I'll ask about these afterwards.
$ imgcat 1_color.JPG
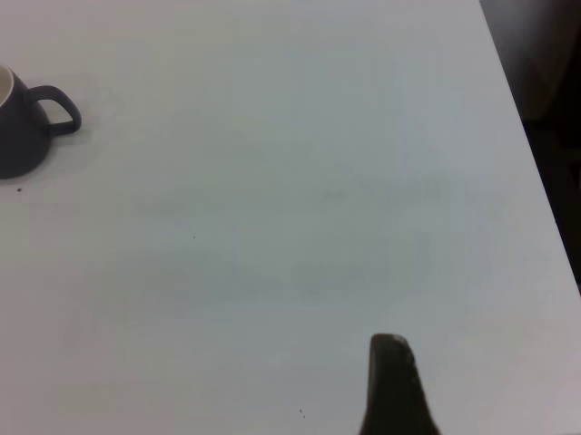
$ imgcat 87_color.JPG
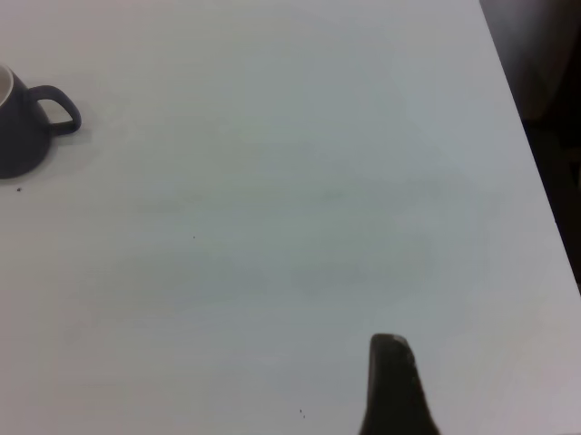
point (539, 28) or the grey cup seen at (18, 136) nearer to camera grey cup seen at (18, 136)
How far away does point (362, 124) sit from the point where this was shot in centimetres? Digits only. 58.9
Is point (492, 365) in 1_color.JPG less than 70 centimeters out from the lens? Yes.
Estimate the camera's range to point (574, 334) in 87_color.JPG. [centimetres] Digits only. 47.4
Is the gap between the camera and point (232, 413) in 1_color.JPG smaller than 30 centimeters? No.
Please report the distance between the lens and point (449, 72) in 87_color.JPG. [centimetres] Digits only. 62.2
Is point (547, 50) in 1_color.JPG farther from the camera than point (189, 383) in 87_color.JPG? Yes.
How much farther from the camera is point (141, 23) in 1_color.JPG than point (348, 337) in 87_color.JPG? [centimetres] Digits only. 19.4
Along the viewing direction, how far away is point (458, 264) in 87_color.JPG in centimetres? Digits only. 50.8
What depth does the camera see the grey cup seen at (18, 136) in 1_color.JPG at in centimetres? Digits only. 52.1
